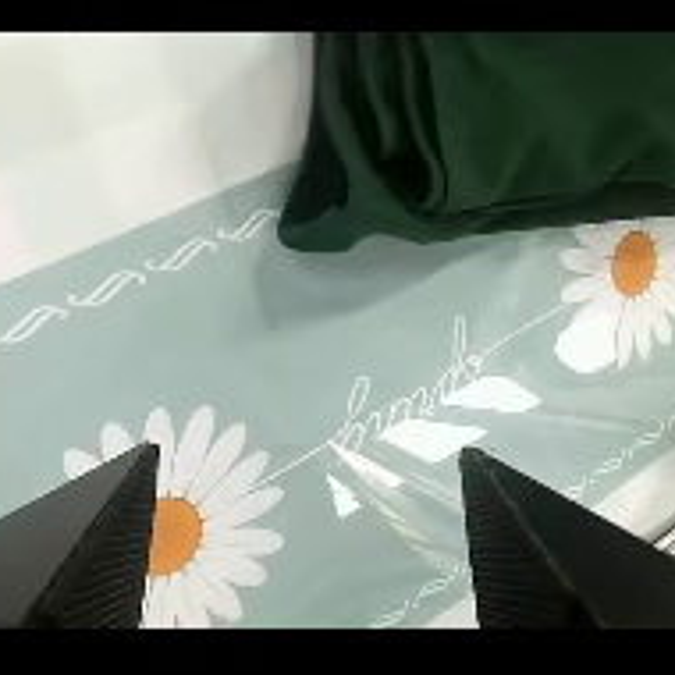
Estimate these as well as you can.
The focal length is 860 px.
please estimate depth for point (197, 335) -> The camera is 36.3 centimeters from point (197, 335).
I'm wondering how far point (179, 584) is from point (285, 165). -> Looks like 19.2 centimeters.
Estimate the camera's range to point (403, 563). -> Looks like 44.6 centimeters.
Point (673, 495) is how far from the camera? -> I'd estimate 55.5 centimeters.
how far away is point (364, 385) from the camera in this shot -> About 41.3 centimeters.
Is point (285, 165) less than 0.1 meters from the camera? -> No
